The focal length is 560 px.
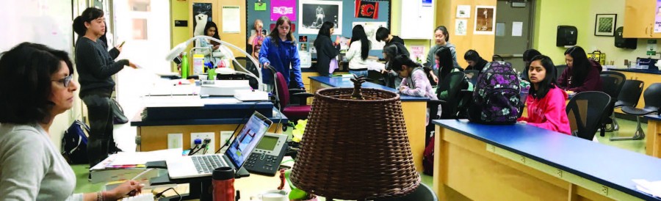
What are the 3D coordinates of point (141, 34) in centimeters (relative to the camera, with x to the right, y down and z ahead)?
(-297, -103, 878)

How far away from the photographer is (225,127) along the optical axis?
10.6ft

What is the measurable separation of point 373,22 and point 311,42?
1.03 meters

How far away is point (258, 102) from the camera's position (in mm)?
3277

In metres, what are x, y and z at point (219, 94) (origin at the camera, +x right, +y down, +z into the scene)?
(-0.71, -0.04, 3.57)

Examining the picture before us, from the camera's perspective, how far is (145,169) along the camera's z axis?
2.26 m

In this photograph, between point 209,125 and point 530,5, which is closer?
point 209,125

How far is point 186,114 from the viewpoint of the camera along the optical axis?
3176mm

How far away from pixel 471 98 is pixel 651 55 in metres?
6.16

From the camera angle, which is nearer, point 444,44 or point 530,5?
point 444,44

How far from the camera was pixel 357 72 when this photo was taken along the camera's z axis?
7.86 meters

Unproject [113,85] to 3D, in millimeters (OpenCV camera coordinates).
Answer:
(-1717, -119, 4430)

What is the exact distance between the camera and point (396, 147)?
49.9 inches

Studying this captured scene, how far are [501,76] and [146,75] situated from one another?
6904mm

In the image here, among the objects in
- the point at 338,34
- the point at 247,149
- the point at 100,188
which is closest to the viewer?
the point at 247,149

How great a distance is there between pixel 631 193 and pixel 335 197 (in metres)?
1.39

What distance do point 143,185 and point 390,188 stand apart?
1167 millimetres

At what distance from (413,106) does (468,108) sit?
4.21 ft

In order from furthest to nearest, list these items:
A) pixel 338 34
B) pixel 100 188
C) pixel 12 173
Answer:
pixel 338 34 > pixel 100 188 > pixel 12 173

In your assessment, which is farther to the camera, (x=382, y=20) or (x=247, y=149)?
(x=382, y=20)

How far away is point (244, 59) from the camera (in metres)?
7.80

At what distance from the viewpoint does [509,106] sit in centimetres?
342

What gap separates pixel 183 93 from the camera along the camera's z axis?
359 centimetres
